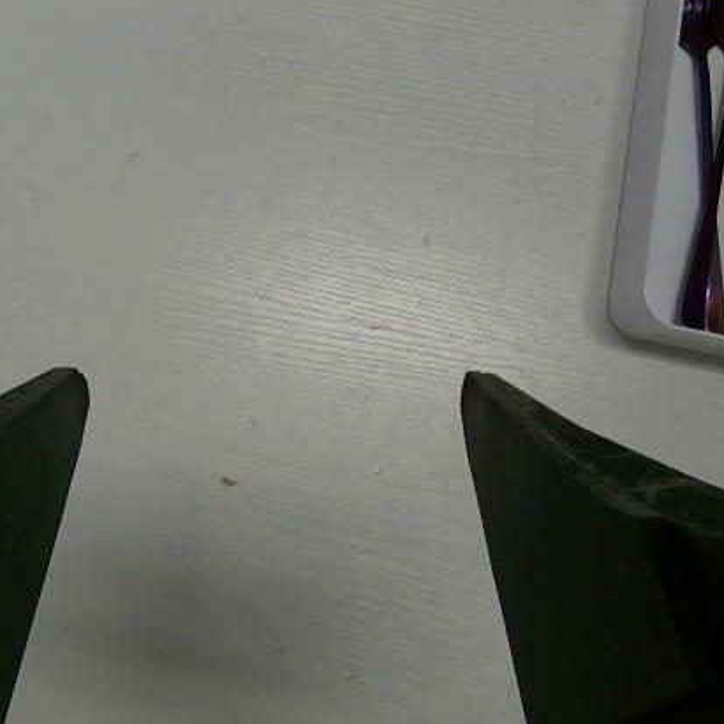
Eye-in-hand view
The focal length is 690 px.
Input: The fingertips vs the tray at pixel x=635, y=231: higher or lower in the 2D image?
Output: lower
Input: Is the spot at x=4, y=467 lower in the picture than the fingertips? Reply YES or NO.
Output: YES
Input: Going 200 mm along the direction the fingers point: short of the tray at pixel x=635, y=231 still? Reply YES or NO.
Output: NO
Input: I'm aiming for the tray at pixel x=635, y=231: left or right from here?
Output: right
